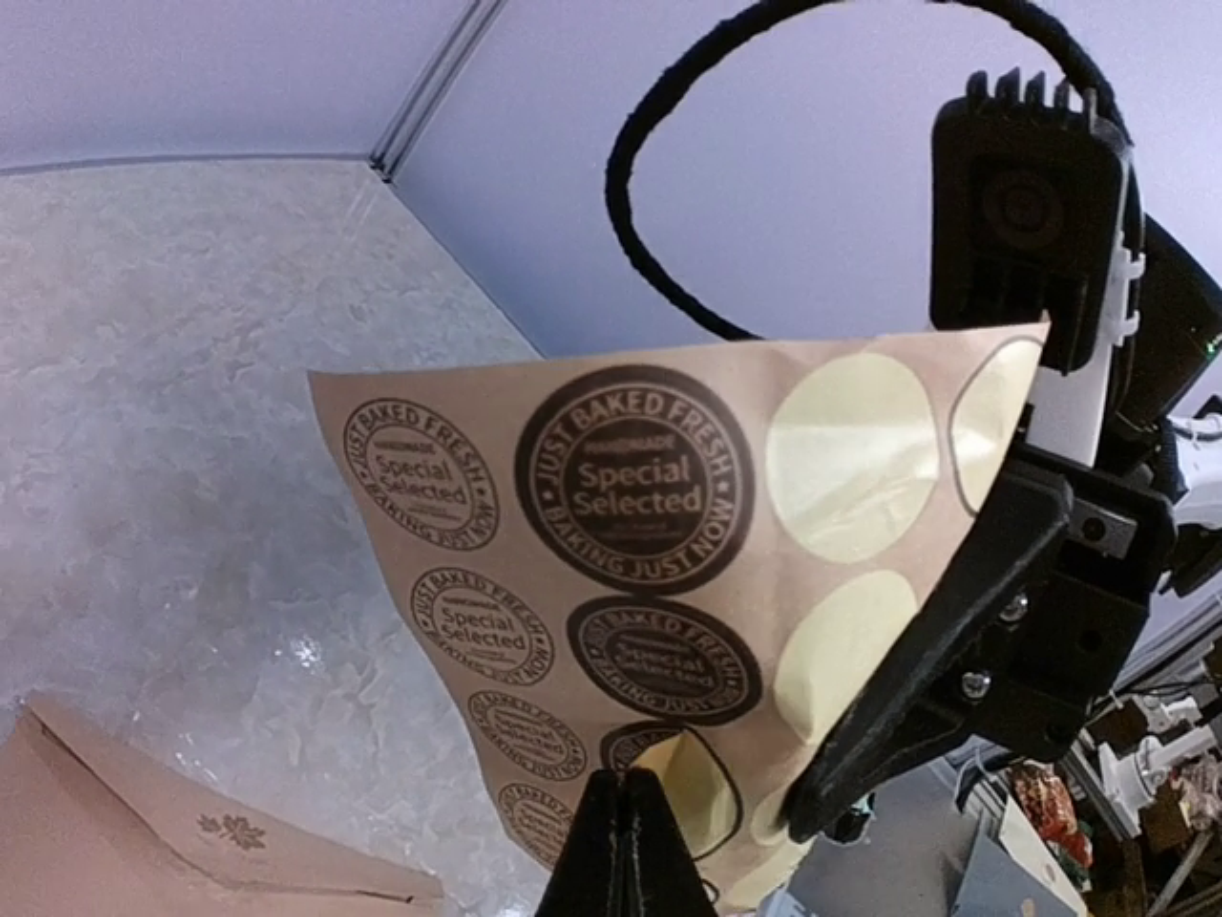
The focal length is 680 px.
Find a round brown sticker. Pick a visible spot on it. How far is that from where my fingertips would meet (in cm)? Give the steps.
Where the fingertips would meet: at (621, 793), depth ≈ 9.4 cm
Round brown sticker: at (634, 476), depth ≈ 7.5 cm
Ahead = object depth − fingertip depth = 7.5 − 9.4 = -1.9 cm
Right of the fingertips ≈ 0.1 cm
Down from the fingertips ≈ -4.9 cm
Total distance = √(ahead² + right² + down²) = √((-1.9)² + 0.1² + (-4.9)²) = 5.3 cm
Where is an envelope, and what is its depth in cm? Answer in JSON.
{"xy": [107, 835], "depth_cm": 20.2}
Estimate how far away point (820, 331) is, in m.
0.618
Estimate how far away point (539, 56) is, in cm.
65.7
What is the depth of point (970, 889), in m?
0.511
